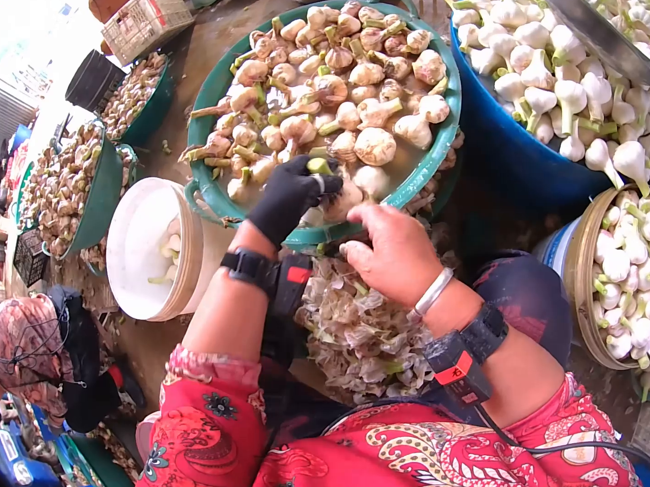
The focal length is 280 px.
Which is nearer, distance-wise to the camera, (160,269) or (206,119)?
(206,119)

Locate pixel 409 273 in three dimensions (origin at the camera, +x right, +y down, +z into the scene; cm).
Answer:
(7.1, 2.6, 23.0)

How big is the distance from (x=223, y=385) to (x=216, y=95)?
58.3 cm

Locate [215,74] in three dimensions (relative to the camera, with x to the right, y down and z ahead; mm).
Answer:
(-260, -376, 521)

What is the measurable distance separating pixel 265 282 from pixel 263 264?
0.075 ft

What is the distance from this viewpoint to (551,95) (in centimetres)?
27.1

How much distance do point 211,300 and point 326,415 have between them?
0.929ft

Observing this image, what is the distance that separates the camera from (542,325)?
211 millimetres

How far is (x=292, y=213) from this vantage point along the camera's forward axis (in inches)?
13.01

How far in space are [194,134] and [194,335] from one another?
1.445ft

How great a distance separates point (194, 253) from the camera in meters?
0.492

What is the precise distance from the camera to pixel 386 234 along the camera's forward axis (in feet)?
0.818

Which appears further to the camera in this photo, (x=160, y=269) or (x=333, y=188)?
(x=160, y=269)

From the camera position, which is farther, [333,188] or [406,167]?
[406,167]

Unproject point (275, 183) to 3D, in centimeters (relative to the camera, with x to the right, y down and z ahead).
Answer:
(-5.9, -6.9, 32.1)

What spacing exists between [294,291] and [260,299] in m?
0.040

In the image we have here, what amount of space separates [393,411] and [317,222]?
30.5 cm

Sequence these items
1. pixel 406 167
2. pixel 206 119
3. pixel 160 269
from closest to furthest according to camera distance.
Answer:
pixel 406 167, pixel 206 119, pixel 160 269

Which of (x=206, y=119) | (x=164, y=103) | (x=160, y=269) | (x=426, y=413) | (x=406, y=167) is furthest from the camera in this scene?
(x=164, y=103)

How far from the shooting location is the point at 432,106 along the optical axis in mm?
358

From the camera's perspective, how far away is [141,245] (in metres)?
0.653

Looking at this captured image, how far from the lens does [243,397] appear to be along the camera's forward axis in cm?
23.7

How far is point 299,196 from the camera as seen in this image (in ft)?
1.051
